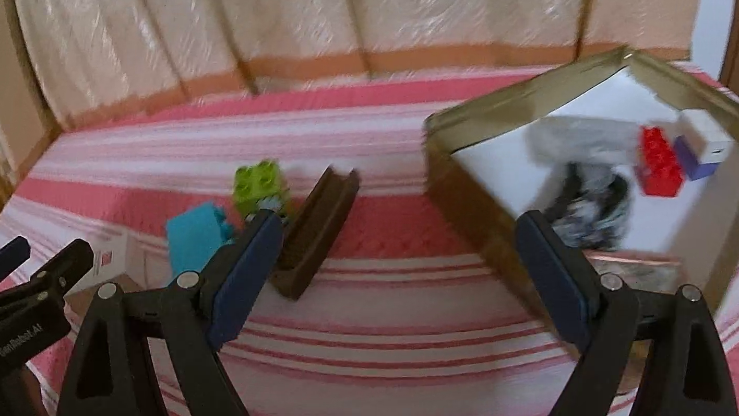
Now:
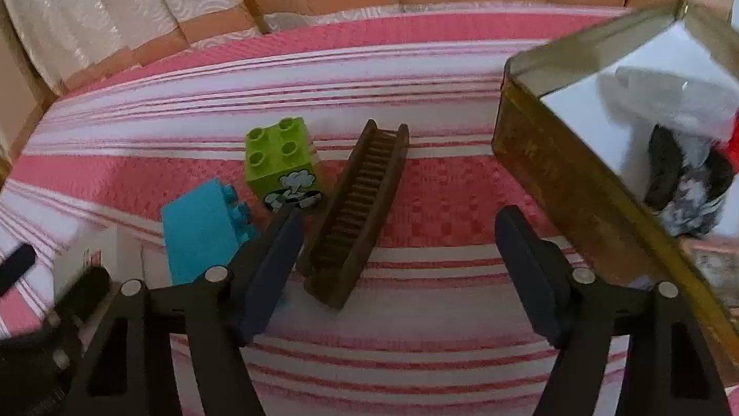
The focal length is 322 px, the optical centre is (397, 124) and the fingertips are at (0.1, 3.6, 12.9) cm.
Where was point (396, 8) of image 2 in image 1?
[365, 76]
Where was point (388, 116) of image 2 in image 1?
[346, 164]
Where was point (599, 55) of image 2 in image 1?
[533, 107]
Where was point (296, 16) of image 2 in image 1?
[281, 82]
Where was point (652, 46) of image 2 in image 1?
[590, 94]
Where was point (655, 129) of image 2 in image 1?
[567, 165]
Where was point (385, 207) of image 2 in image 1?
[336, 230]
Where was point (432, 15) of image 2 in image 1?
[392, 84]
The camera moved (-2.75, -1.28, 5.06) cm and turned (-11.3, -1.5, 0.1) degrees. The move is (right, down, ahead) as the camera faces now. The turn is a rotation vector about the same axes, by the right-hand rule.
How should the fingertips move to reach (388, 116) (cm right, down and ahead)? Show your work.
In image 1: (346, 164)
Lens distortion: small
With the camera's turn undone = (346, 164) rotated by (11.3, 1.5, -0.1) degrees = (355, 100)
Disparity in x = 355 - 388 = -33 px
Pixels from centre = 355 - 397 = -42 px
Depth = (focal length * move right - pixels from centre * move ahead) / disparity = (322 * (-2.75) - (-42) * 5.06) / (-33) = (-885.5 - (-212.52)) / (-33) = -672.98 / (-33) = 20.4 cm
Right of the camera = (x - centre x) * depth / focal length = (388 - 397) * 20.4 / 322 = -0.6 cm
Down from the camera = (y - centre y) * depth / focal length = (116 - 124) * 20.4 / 322 = -0.5 cm
From the fingertips = (right, down, depth) - fingertips = (-0.6, -0.5, 20.4) - (0.1, 3.6, 12.9) = (-0.7, -4.1, 7.5) cm
Between the fingers? no
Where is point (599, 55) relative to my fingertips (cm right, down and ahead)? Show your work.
In image 1: (533, 107)
Lens distortion: too large to triangulate
Depth by eye ~ 18.5 cm
Right of the camera ~ 13.9 cm
Down from the camera ~ -4.7 cm
From the fingertips = (right, down, depth) - fingertips = (13.9, -4.7, 18.5) - (0.1, 3.6, 12.9) = (13.8, -8.3, 5.6) cm
Between the fingers? no
